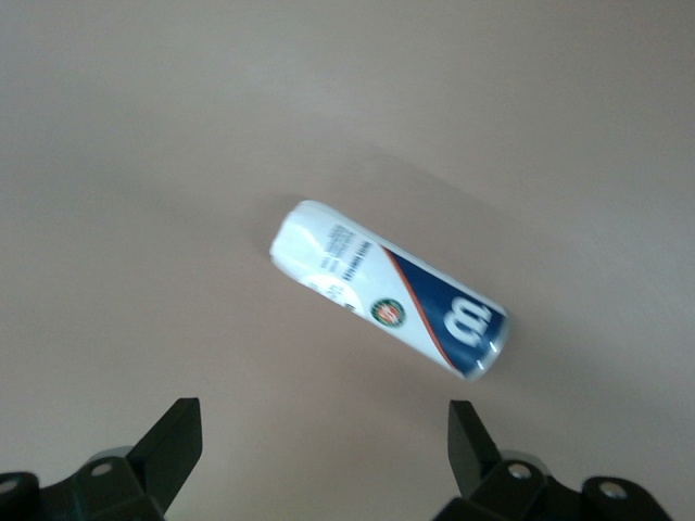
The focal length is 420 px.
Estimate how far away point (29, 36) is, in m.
0.44
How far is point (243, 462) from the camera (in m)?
0.48
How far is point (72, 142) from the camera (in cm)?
45.1
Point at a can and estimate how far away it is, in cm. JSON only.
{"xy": [321, 249], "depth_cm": 35.3}
